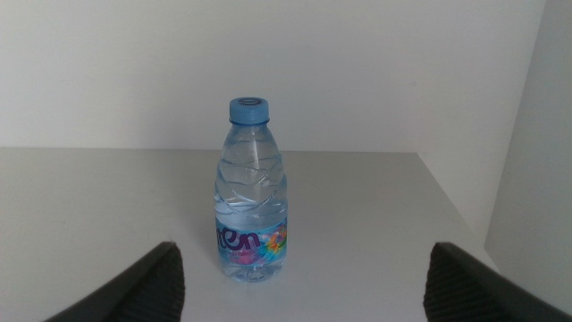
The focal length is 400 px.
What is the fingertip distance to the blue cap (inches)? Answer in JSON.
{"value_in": 8.5}

